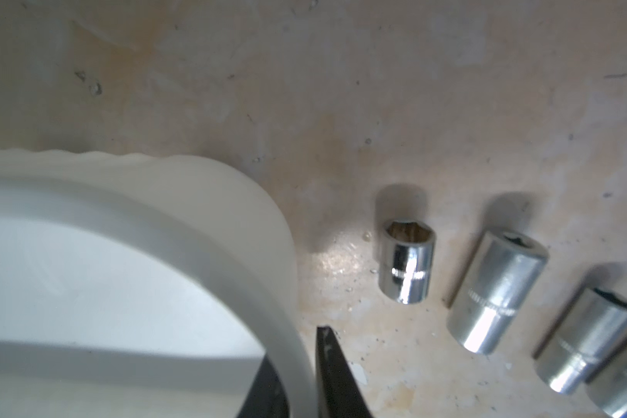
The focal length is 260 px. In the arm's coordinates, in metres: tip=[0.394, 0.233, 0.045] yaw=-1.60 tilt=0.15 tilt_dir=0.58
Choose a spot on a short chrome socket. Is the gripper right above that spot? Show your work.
Short chrome socket: pixel (407, 260)
Going straight down, the gripper lands at: (300, 286)
Offset right in the picture ~ 0.040 m
Offset up in the picture ~ 0.028 m
Picture right, in the arm's axes = (cos(yaw), sin(yaw)) = (cos(-1.60), sin(-1.60)) = (-0.029, -1.000)
Picture up, in the arm's axes = (-sin(yaw), cos(yaw)) = (1.000, -0.029)
Move = offset right * picture right + offset up * picture up = 0.040 * (-0.029, -1.000) + 0.028 * (1.000, -0.029) = (0.027, -0.041) m
Target = tip + move = (0.394, 0.233) + (0.027, -0.041) = (0.421, 0.192) m
Distance to move = sqrt(0.027**2 + (-0.041)**2) = 0.049 m
Lined up (within 0.02 m)? 0.049 >= 0.02, so no
